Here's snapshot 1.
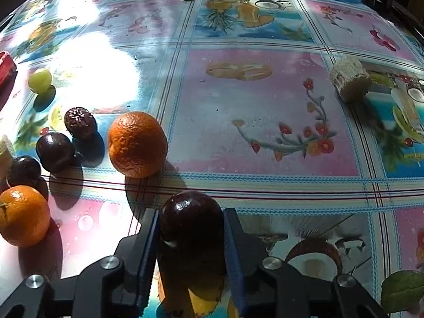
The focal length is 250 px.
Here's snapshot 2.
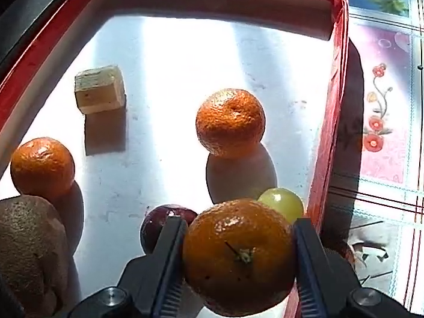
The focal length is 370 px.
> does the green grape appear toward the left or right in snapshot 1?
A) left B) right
A
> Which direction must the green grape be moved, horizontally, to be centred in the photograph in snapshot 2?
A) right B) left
B
